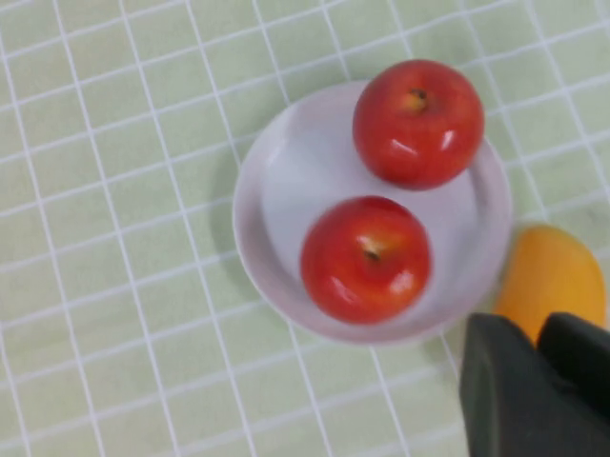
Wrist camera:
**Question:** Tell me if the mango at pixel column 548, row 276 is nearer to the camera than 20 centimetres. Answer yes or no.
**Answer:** No

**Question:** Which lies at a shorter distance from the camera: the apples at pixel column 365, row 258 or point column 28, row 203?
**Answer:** The apples at pixel column 365, row 258 is in front.

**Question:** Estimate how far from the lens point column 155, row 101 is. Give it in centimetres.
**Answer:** I'd say 42.8 centimetres.

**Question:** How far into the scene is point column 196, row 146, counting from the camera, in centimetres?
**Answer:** It's about 42.0 centimetres away.

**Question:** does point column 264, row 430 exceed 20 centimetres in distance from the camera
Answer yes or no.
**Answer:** Yes

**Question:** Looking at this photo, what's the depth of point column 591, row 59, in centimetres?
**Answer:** I'd say 41.8 centimetres.

